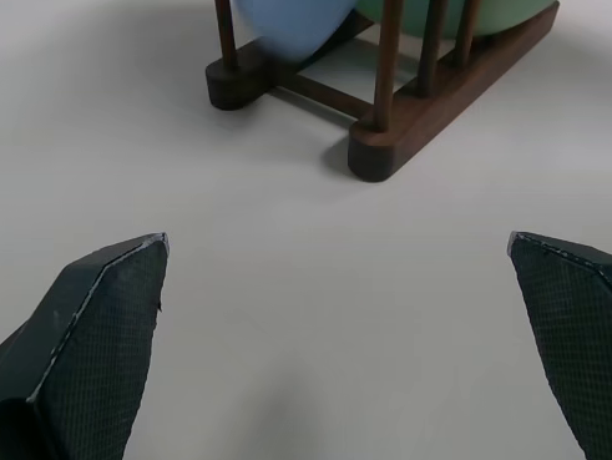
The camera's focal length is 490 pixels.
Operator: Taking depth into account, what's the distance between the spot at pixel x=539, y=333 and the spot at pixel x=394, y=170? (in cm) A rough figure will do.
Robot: Around 13 cm.
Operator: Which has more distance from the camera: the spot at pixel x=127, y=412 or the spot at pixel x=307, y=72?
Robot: The spot at pixel x=307, y=72.
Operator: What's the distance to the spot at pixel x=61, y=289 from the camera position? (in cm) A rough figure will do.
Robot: Around 7 cm.
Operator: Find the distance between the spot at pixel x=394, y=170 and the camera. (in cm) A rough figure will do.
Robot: Around 22 cm.
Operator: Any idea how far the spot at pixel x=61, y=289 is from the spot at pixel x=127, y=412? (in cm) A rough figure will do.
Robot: Around 2 cm.
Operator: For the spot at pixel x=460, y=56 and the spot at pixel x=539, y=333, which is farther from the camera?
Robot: The spot at pixel x=460, y=56.
